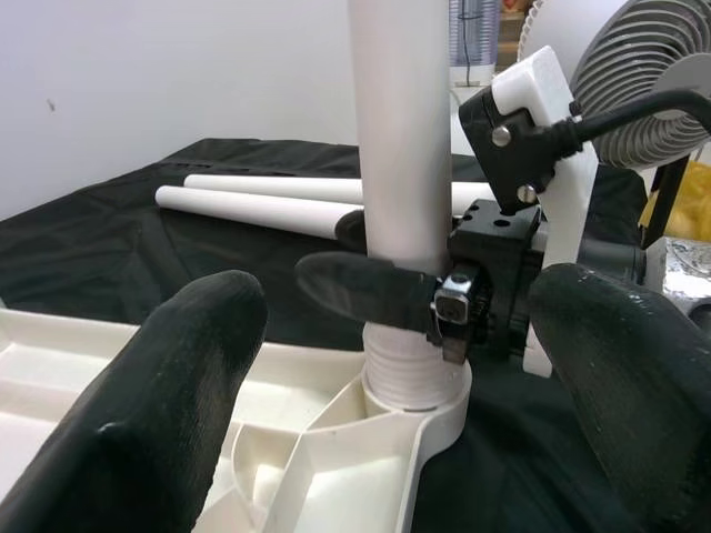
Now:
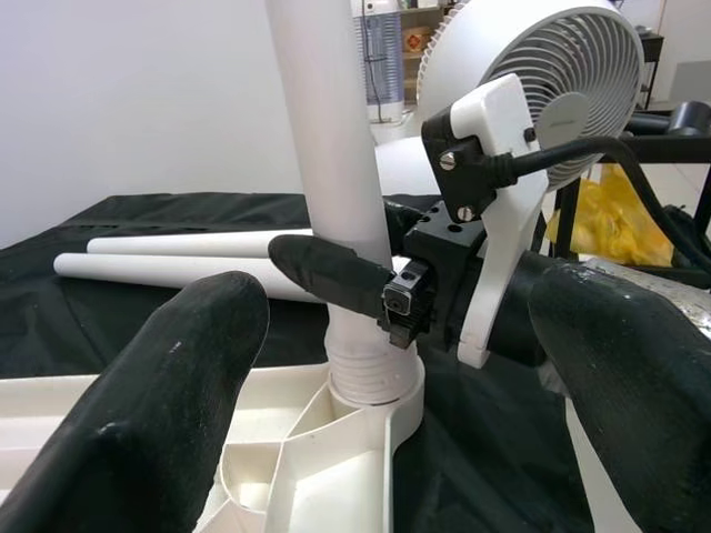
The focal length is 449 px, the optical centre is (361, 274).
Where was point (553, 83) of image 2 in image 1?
[676, 46]
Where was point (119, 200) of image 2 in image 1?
[212, 142]
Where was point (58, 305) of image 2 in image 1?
[158, 232]
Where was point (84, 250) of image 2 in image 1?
[182, 184]
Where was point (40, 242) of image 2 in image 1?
[143, 175]
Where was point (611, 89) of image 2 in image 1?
out of view
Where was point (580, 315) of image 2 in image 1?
on the gripper
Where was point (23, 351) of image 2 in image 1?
[129, 268]
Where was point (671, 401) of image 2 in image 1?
on the gripper
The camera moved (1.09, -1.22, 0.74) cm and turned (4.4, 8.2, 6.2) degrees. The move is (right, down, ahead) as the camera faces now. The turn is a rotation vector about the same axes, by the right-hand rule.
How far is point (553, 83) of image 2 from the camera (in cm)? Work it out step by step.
Same point in image 1: (676, 46)
Lens distortion: small
Without the rotation = (676, 46) rotated by (-4.4, -8.2, -6.2) degrees = (559, 78)
Parallax in x = 559 - 553 = 6 px, too small to triangulate
Depth ≈ 45.1 cm
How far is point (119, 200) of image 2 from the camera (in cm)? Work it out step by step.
Same point in image 1: (212, 142)
Lens distortion: small
Without the rotation = (212, 142) rotated by (-4.4, -8.2, -6.2) degrees = (128, 193)
Parallax in x = 128 - 119 = 9 px, too small to triangulate
Depth ≈ 67.4 cm
